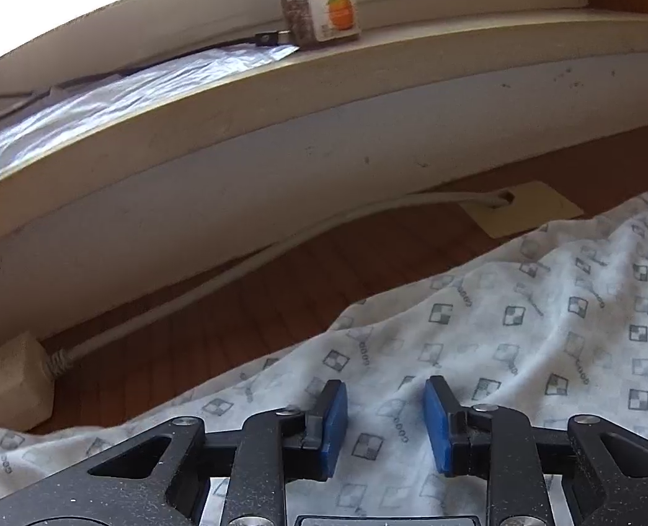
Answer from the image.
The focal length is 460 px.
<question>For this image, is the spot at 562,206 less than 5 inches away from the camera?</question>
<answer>No</answer>
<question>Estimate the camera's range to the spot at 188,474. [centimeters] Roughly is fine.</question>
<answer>~8 centimeters</answer>
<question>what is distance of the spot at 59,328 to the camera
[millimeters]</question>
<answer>~267 millimeters</answer>
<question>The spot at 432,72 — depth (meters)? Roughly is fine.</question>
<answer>~0.24 meters</answer>
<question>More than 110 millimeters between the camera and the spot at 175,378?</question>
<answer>Yes</answer>
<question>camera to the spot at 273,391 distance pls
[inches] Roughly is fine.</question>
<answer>~7 inches</answer>
